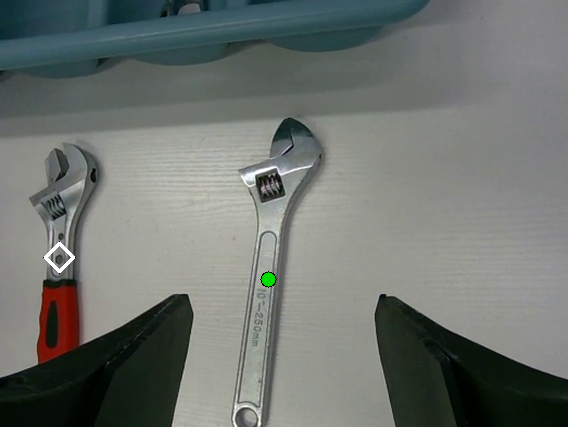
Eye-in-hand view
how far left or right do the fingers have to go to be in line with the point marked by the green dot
Left 1.0cm.
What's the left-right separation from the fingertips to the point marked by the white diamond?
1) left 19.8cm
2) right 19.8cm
1
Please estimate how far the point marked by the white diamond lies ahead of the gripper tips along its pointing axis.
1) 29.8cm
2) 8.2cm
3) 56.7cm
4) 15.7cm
4
